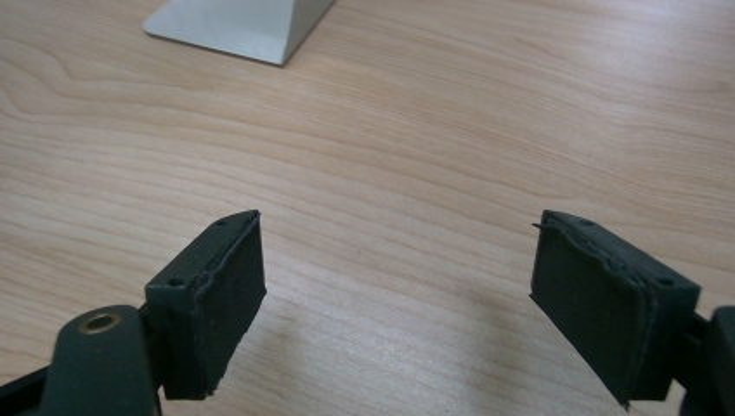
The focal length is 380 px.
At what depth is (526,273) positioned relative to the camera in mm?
125

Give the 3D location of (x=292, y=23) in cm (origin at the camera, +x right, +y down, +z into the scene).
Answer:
(-3.6, -8.9, 18.1)

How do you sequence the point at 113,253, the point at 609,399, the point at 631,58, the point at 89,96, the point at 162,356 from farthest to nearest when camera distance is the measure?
the point at 631,58, the point at 89,96, the point at 113,253, the point at 609,399, the point at 162,356

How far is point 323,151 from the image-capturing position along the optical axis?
0.493 feet

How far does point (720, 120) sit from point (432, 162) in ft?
0.429

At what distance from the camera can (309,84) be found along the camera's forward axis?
0.561 ft

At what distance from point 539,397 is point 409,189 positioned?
0.077 metres

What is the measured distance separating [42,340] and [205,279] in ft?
0.278

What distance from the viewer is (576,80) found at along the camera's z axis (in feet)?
0.576

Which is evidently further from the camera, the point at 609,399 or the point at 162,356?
the point at 609,399

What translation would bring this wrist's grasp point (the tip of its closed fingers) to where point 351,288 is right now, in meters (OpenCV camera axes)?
(-0.014, 0.019, 0.008)

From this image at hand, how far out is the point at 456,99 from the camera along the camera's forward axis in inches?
6.58

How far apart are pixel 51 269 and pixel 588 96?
0.222 meters

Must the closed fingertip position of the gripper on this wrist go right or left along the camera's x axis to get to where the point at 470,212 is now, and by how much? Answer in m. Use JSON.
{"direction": "right", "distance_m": 0.029}

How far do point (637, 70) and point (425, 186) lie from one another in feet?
0.425

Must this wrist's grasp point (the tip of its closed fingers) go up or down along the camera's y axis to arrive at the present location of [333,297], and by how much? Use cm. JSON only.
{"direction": "down", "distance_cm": 2.2}

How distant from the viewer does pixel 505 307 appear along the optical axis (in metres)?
0.118

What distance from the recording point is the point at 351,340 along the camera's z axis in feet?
0.368

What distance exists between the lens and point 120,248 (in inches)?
4.99

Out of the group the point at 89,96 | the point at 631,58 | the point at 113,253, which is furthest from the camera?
the point at 631,58

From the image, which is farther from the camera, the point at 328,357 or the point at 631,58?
the point at 631,58

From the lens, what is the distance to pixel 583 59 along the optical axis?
0.184 metres

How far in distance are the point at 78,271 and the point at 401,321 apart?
10.6 cm

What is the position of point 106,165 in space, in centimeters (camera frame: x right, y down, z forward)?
(-10.1, -1.6, 14.5)

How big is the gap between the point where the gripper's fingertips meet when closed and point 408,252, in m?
0.018

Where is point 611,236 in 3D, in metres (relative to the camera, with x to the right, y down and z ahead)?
(0.051, 0.006, 0.078)

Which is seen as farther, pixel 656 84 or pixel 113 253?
pixel 656 84
